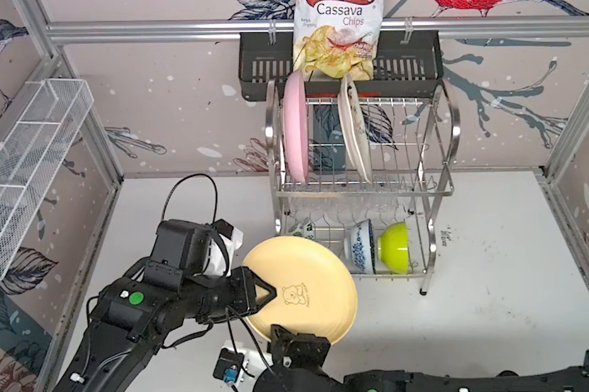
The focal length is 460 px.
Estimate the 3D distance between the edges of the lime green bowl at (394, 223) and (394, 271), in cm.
10.2
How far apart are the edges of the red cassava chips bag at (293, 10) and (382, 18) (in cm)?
17.0
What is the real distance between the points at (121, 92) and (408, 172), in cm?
70.6
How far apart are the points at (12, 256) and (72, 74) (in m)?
0.507
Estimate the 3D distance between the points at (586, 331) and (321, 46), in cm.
79.5
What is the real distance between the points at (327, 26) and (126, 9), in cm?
41.9
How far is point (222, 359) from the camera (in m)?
0.564
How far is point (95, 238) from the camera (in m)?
1.171
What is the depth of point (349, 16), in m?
0.856
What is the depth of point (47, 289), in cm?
97.2
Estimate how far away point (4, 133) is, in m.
0.806
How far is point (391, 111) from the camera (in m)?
1.131
